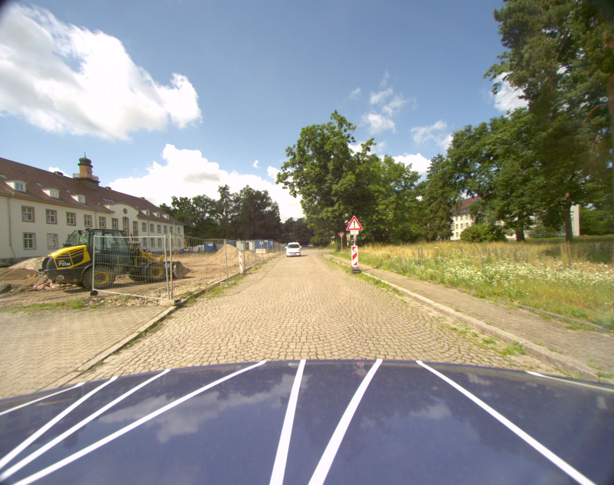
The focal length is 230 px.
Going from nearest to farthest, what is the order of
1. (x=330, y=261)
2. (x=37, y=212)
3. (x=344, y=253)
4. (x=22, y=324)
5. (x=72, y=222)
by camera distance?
(x=22, y=324), (x=330, y=261), (x=344, y=253), (x=37, y=212), (x=72, y=222)

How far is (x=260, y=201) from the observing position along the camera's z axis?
77807 mm

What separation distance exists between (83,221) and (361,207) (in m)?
47.8

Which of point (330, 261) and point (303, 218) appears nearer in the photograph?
point (330, 261)

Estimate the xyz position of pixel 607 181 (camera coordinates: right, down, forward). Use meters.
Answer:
(13.47, -2.71, 10.40)

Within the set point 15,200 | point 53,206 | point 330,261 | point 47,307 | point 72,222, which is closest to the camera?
point 47,307

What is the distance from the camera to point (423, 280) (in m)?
8.44

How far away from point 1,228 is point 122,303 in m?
40.2

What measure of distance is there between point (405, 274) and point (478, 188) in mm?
52754

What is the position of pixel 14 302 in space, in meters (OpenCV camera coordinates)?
(-10.28, 2.10, 7.74)

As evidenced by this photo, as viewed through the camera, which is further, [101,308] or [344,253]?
[344,253]

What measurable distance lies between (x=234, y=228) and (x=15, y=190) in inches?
1982

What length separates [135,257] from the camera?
1057cm

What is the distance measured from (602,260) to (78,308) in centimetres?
2474

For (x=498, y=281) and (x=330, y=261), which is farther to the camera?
(x=330, y=261)

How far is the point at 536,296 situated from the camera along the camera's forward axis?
4.98m

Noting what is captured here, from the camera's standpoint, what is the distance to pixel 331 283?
10.1 m

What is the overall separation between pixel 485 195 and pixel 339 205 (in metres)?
35.6

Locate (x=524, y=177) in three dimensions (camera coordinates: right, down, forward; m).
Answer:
(29.56, -8.84, 31.37)

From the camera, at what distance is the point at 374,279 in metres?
10.3

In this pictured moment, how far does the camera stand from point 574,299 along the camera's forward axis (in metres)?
4.60

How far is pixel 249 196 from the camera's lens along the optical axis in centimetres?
7579

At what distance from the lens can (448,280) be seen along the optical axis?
7.56 m
